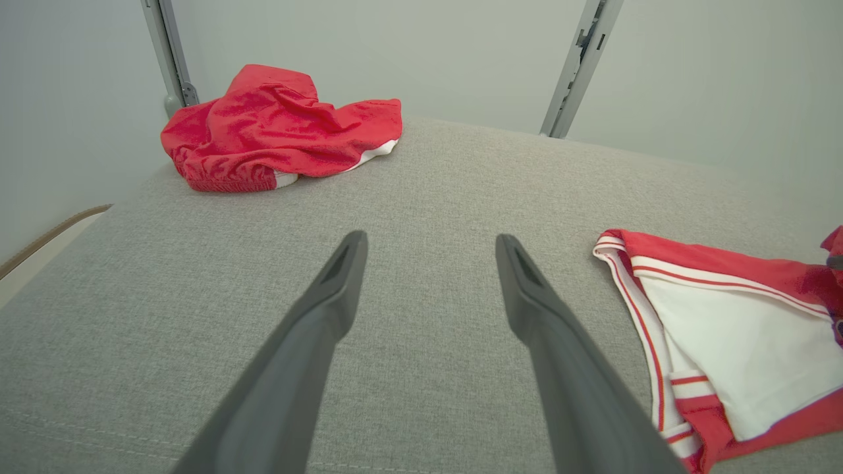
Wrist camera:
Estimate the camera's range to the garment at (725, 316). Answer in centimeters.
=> 23.4
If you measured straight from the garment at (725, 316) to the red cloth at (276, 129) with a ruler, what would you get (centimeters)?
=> 43.4
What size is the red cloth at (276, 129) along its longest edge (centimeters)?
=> 27.2
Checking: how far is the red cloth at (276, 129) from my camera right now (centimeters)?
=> 34.1
